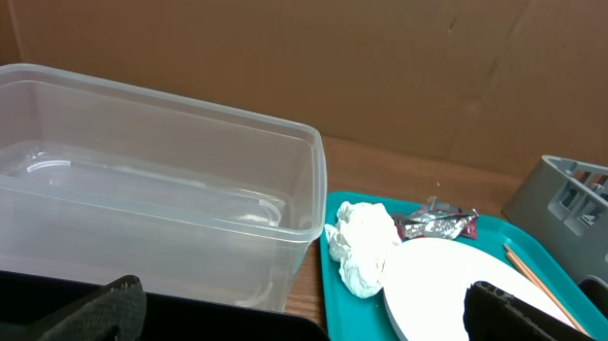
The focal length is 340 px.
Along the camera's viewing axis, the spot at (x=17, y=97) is 33 centimeters out.
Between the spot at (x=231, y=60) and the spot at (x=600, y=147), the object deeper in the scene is the spot at (x=600, y=147).
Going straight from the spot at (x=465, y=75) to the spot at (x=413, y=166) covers 18 centimeters.
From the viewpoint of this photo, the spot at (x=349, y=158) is 57 centimeters away.
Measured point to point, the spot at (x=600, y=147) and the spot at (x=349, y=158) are 51 centimeters apart.
